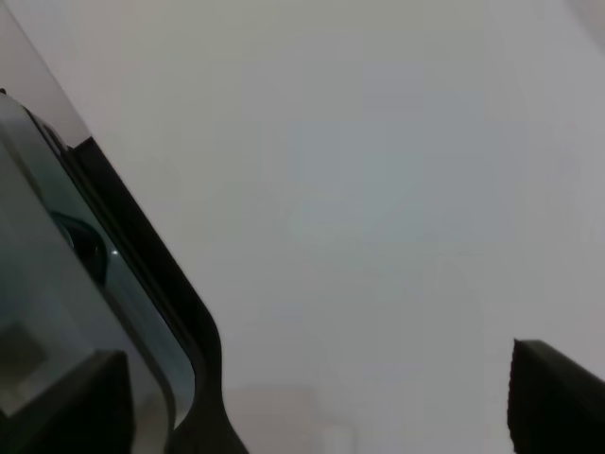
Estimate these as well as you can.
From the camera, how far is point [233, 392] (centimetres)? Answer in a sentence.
From the viewpoint of this photo, point [233, 392] is 33.4 centimeters away.
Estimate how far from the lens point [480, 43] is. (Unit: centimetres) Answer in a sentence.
Looking through the camera, point [480, 43] is about 35.5 centimeters away.
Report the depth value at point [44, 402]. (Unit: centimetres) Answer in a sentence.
The range from the camera to point [44, 402] is 9.4 centimeters.
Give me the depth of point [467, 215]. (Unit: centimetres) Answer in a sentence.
Relative to the camera, point [467, 215] sits at a depth of 34.5 centimeters.
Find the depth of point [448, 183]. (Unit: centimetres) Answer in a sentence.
From where the picture was taken, point [448, 183] is about 34.6 centimeters away.
